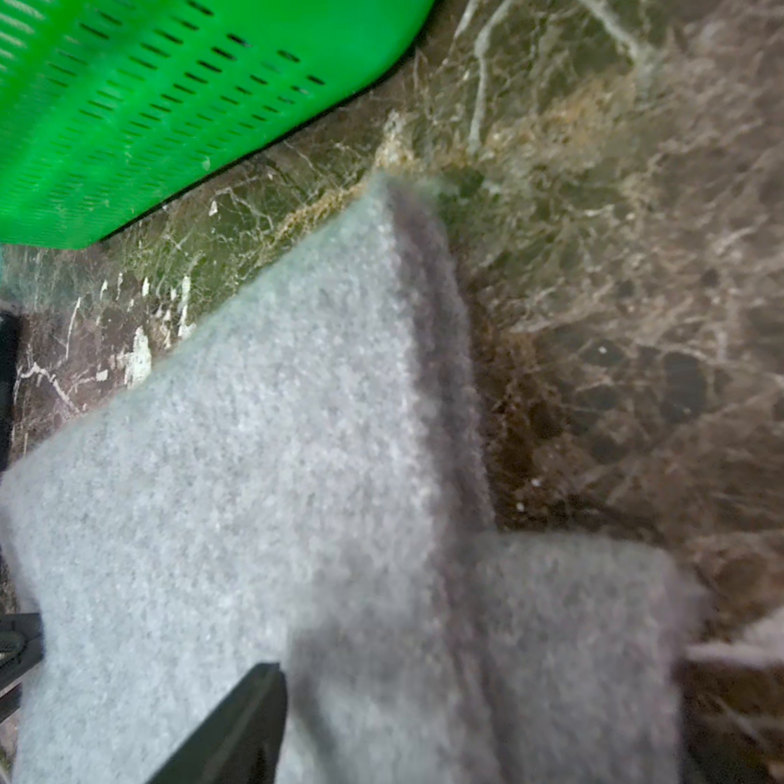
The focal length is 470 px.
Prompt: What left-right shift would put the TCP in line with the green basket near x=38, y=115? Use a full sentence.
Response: The horizontal offset in the image from the tool tip to the green basket near x=38, y=115 is 12.5 centimeters to the left.

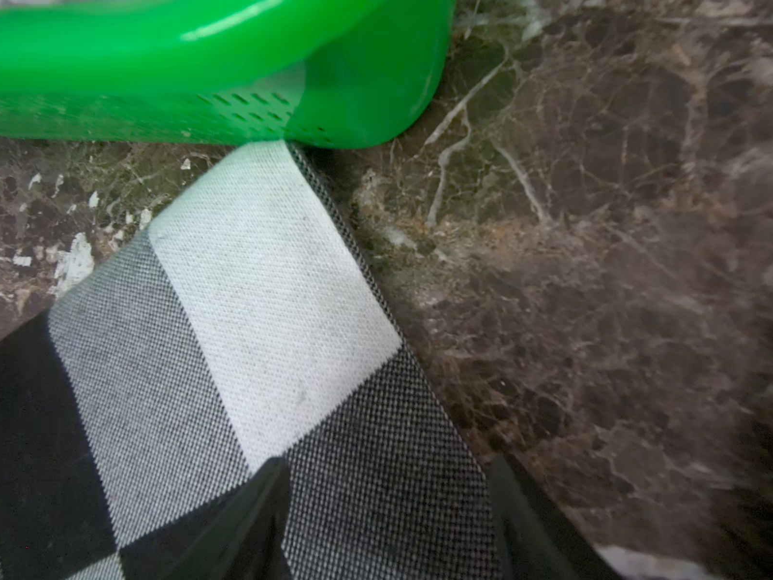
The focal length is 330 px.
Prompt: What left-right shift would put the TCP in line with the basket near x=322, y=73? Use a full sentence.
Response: The horizontal offset in the image from the tool tip to the basket near x=322, y=73 is 1.7 centimeters to the left.

